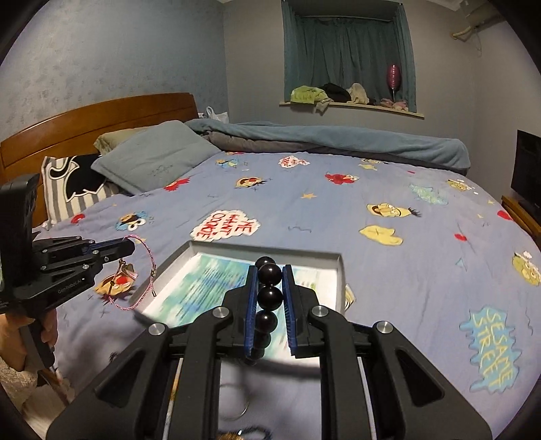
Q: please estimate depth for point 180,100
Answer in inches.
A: 57.0in.
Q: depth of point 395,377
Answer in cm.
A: 3.8cm.
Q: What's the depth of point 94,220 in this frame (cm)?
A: 56.0cm.
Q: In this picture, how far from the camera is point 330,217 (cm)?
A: 49.1cm.
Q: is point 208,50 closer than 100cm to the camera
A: Nope.
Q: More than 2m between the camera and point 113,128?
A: Nope.
